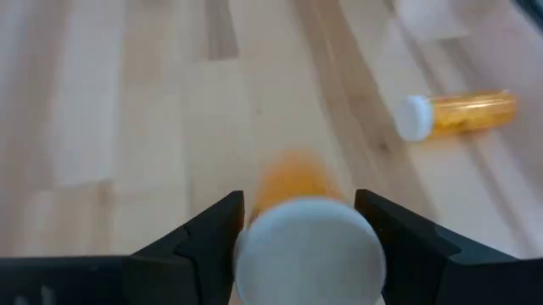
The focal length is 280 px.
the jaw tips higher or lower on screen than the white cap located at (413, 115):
lower
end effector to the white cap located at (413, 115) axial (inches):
2.1
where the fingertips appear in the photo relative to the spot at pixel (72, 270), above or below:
above
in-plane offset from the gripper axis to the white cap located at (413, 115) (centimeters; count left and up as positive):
-6.6, 2.4
